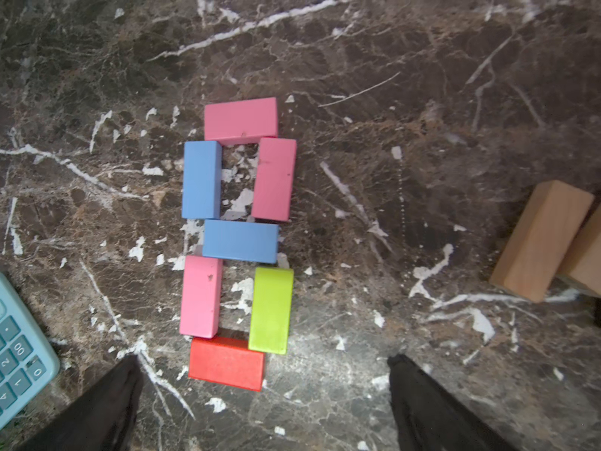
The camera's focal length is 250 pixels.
Prompt: Where would you grab the bare wood block at (557, 205), its right or left side, to pull it in toward the middle of the image?
Response: left

Prompt: Does the bare wood block at (557, 205) sit sideways between the green block at (270, 307) and the image's left edge?
Response: no

